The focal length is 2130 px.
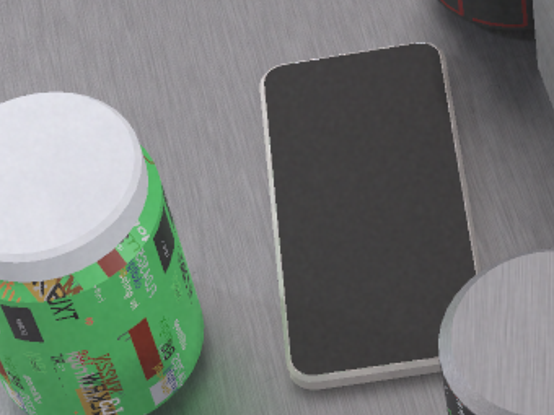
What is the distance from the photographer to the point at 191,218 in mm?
816

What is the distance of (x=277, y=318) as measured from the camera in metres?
0.782

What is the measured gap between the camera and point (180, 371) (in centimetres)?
75.7

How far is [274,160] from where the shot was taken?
0.817 m

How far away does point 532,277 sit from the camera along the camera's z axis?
626 mm

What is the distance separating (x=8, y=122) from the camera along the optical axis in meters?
0.717

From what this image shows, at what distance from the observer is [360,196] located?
0.800m
